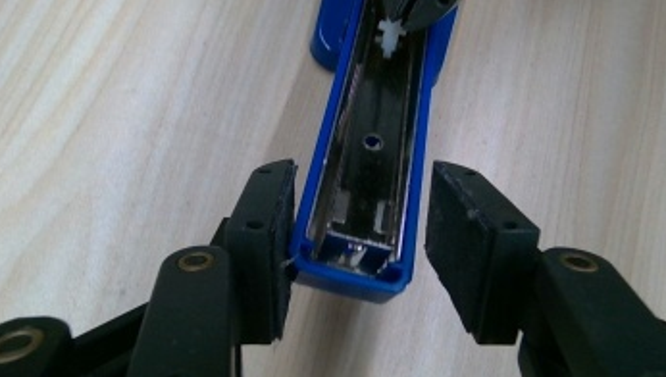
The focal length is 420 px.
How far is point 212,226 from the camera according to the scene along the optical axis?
139 mm

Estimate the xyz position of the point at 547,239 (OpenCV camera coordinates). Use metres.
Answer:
(0.077, 0.018, 0.149)

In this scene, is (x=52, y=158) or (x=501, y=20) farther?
(x=501, y=20)

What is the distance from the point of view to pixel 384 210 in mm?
88

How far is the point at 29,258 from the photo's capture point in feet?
0.43

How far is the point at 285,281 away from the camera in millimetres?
85

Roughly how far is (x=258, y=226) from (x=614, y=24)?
0.605ft

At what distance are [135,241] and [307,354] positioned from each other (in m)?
0.07

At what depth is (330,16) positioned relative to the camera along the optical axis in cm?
15.2

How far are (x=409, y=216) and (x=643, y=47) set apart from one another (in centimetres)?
16.1

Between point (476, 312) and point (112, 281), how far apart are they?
0.11m

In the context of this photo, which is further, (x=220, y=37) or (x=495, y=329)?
(x=220, y=37)

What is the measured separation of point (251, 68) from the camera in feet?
0.51

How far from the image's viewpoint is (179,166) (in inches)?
5.63

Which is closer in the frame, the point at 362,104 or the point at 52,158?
the point at 362,104

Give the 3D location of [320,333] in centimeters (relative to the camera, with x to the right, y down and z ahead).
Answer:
(-0.4, 4.7, 13.3)

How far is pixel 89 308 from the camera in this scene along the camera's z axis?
5.06 inches

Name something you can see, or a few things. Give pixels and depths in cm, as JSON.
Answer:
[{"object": "small white pusher", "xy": [391, 33], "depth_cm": 10.2}]
